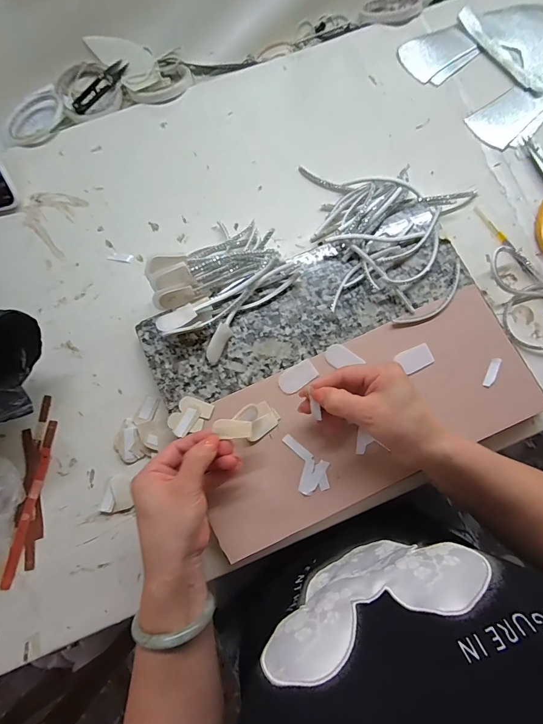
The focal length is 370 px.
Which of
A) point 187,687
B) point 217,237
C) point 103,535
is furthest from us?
point 217,237

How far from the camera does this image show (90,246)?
484mm

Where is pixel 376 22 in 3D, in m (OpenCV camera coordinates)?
(0.155, -0.492, 0.556)

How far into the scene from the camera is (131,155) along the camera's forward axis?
1.690ft

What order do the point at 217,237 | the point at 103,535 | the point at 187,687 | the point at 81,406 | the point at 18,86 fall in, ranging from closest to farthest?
the point at 187,687, the point at 103,535, the point at 81,406, the point at 217,237, the point at 18,86

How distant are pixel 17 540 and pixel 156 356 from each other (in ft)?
0.80

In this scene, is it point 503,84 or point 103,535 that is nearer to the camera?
point 103,535

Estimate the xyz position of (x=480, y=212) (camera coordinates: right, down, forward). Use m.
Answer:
(0.269, -0.190, 0.469)

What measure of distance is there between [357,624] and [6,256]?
561mm

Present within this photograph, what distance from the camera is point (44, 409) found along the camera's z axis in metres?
0.43

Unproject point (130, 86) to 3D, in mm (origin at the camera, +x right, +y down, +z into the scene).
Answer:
(-201, -392, 559)

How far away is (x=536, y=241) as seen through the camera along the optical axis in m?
0.45

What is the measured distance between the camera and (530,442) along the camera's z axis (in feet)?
3.53

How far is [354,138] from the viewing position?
50.8cm

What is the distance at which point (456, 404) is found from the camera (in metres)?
0.47

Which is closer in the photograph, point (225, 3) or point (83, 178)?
point (83, 178)

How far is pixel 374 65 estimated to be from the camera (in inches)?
21.15

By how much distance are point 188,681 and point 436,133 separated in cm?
67.1

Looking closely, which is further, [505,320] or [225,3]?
[225,3]

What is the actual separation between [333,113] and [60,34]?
390 millimetres

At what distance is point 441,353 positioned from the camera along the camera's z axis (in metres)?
0.48

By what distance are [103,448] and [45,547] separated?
117 mm

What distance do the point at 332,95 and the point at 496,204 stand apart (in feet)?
0.89
